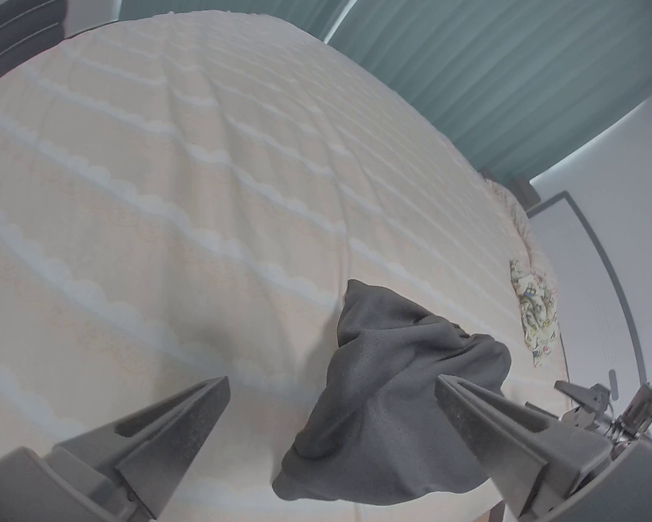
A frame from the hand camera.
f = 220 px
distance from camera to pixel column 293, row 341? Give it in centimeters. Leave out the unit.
15
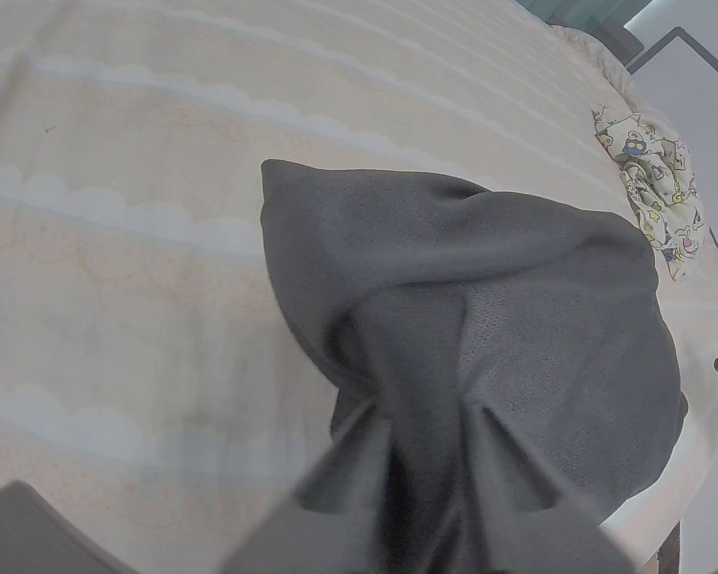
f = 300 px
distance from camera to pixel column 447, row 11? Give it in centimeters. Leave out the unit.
31
